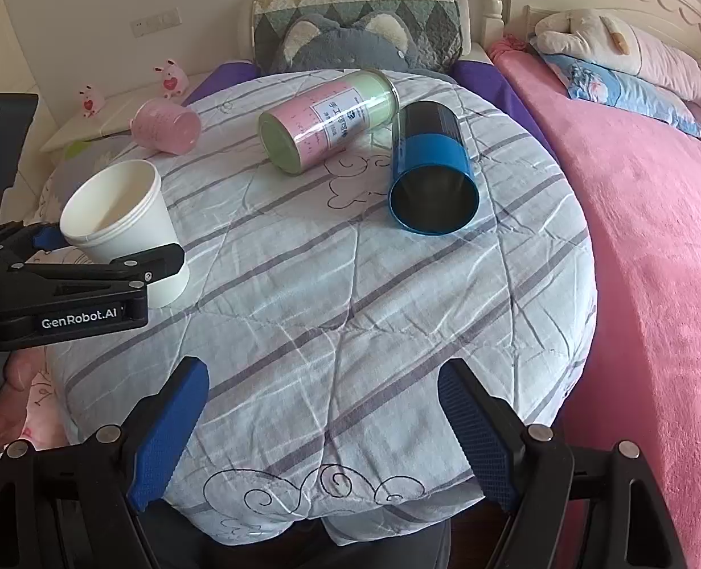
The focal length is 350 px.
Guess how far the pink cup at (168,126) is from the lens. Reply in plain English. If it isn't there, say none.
The range from the camera to the pink cup at (168,126) is 32.0 centimeters.
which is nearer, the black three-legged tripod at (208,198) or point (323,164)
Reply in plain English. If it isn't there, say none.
none
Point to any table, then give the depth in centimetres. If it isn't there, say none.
(328,308), 22.5 centimeters
